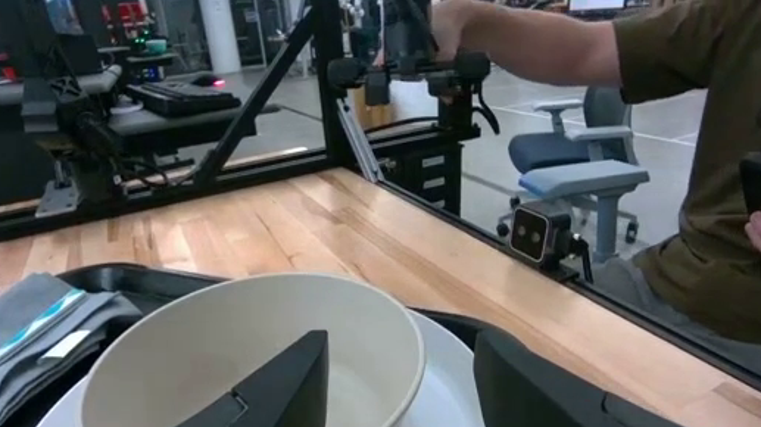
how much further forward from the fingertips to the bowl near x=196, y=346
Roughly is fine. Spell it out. eighteen centimetres
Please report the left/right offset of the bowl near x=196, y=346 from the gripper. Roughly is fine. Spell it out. twelve centimetres left
